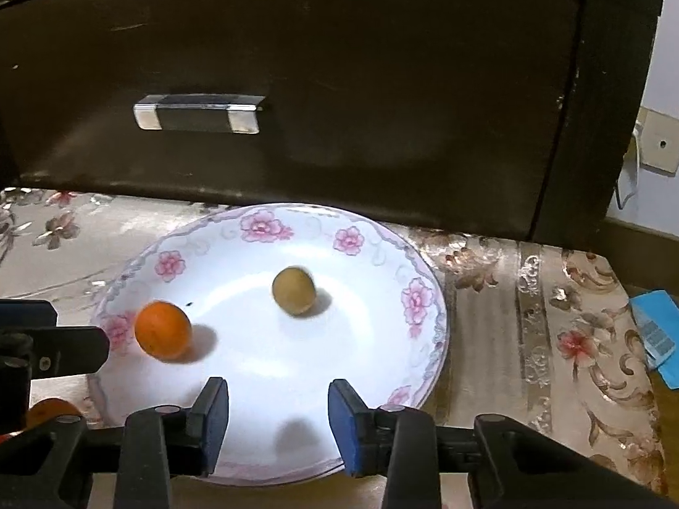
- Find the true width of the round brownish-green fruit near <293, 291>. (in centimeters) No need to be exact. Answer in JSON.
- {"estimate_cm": 3}
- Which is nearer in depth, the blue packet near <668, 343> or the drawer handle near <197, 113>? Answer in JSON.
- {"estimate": "drawer handle"}
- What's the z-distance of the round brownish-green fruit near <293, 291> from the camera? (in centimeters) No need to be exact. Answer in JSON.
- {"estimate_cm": 24}
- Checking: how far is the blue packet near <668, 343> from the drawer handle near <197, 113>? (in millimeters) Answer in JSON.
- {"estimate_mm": 736}
